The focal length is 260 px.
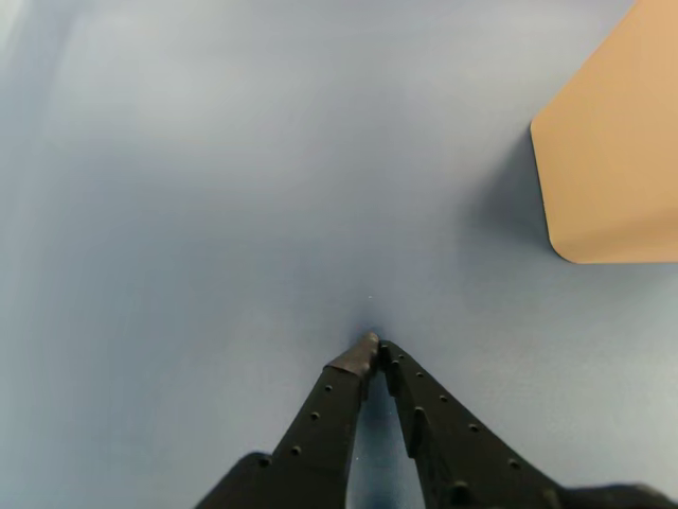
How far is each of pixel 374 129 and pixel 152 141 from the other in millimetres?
128

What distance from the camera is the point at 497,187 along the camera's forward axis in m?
0.126

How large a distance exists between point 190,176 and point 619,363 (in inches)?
8.80

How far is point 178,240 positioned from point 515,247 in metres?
0.169

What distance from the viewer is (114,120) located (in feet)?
0.516

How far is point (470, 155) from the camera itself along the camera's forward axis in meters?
0.130

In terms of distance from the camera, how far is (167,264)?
13.9 centimetres

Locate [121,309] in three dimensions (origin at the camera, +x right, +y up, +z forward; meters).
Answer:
(-0.112, -0.029, 0.138)

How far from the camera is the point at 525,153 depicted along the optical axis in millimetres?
127

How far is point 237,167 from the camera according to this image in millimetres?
143

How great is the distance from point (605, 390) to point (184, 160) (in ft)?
0.756

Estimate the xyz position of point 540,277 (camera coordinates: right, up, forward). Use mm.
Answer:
(95, -10, 118)

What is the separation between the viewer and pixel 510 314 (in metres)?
0.117

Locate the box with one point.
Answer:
[614,159]

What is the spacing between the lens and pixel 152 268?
14.0 centimetres
